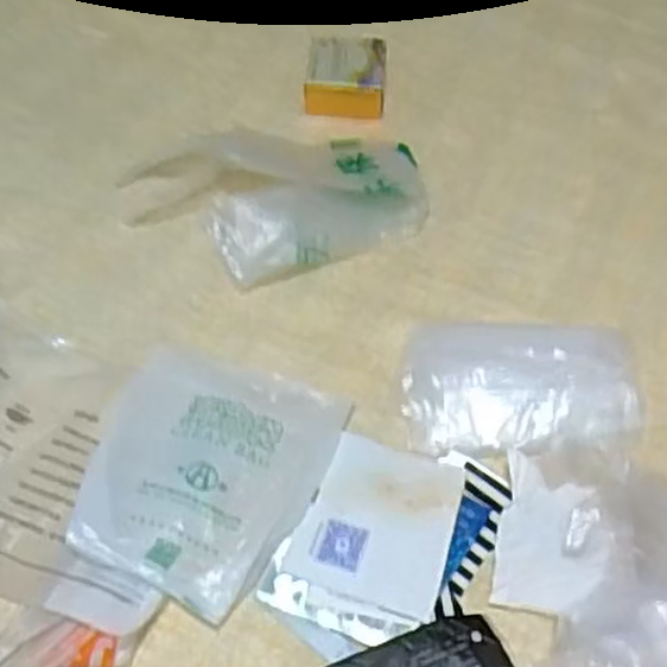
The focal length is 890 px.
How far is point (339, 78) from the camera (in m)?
0.911
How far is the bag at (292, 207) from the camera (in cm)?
87.7
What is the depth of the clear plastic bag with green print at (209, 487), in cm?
71.6
